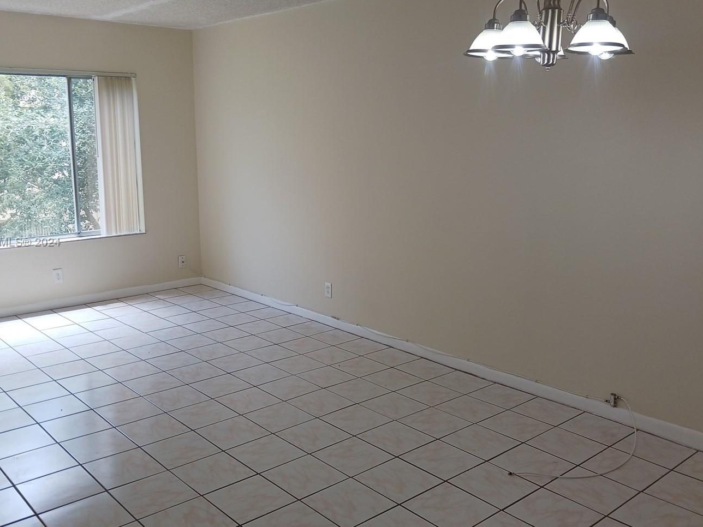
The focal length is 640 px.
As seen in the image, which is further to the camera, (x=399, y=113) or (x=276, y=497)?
(x=399, y=113)

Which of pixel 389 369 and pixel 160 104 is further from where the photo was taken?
pixel 160 104

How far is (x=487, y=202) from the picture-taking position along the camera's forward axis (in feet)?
12.5

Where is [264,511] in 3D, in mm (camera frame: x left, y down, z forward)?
(353, 1010, 2603)

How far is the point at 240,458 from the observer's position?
119 inches

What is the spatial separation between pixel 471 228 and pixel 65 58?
3775 mm

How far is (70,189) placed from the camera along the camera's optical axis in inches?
219

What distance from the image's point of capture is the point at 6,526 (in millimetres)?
2465

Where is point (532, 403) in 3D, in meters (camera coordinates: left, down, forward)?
(-1.02, 0.79, 3.65)

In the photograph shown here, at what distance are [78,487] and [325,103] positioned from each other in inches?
124

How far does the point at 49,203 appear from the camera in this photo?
5.43 m

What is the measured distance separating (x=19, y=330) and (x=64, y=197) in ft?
4.18

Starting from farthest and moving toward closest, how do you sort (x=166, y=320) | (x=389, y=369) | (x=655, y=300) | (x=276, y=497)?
1. (x=166, y=320)
2. (x=389, y=369)
3. (x=655, y=300)
4. (x=276, y=497)

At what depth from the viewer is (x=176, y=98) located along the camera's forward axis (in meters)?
6.02

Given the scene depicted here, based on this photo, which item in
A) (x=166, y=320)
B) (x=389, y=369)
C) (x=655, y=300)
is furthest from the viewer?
(x=166, y=320)

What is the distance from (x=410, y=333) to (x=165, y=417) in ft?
5.83

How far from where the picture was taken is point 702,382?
10.2 ft

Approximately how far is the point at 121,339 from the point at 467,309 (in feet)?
8.43

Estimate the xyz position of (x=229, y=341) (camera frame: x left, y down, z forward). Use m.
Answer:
(0.91, 0.58, 4.70)

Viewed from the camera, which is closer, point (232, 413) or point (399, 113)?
point (232, 413)

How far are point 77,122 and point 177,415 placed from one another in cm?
327

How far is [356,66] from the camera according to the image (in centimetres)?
450

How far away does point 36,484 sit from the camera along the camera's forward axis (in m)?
2.76
